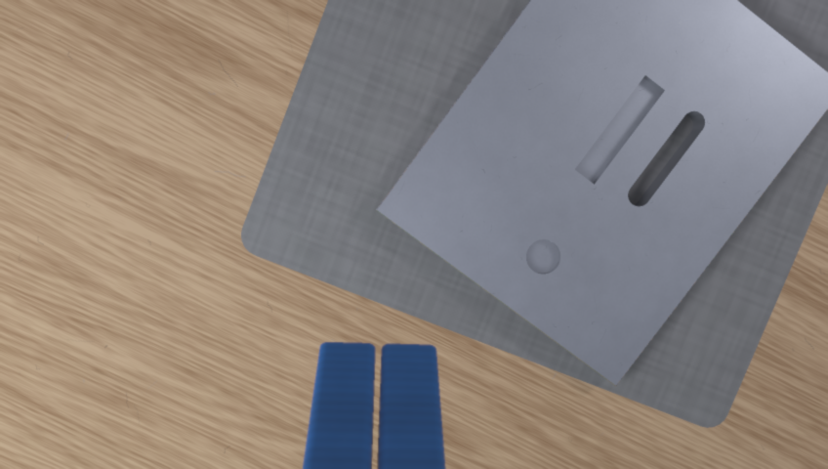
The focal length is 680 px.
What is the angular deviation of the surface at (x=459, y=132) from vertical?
90 deg

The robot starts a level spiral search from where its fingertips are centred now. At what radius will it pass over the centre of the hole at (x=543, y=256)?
3.2 inches

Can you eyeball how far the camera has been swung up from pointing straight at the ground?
5 deg

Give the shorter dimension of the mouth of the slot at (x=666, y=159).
0.5 inches

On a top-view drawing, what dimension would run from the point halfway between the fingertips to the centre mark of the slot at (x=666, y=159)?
6.0 inches

